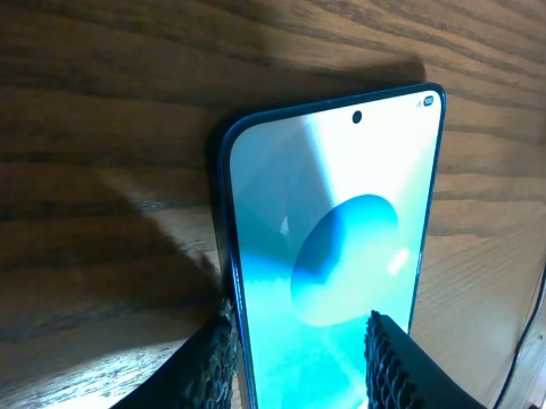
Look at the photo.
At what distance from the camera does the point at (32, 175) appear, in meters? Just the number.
0.065
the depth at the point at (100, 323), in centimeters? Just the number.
8.2
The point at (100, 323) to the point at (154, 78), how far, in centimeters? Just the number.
5.2
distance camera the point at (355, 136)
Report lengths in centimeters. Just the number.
9.2
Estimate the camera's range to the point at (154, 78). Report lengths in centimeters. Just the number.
7.0
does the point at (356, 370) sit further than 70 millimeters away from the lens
Yes
